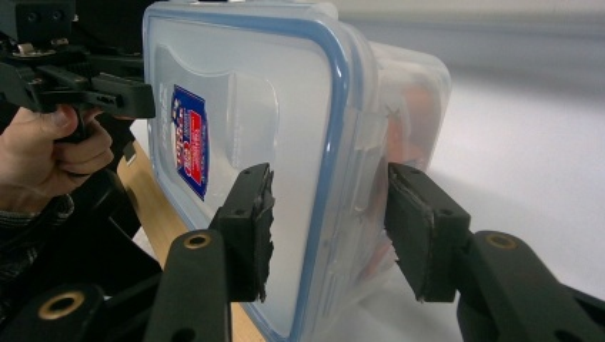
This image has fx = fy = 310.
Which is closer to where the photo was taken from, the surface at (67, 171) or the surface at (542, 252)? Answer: The surface at (542, 252).
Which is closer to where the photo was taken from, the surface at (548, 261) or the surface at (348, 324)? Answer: The surface at (548, 261).
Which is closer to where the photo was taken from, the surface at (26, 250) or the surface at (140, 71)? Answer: The surface at (140, 71).
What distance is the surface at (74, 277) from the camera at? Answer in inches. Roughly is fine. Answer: 15in.
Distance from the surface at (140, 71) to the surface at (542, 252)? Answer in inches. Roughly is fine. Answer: 11in.
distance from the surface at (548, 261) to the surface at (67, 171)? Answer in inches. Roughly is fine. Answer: 14in.
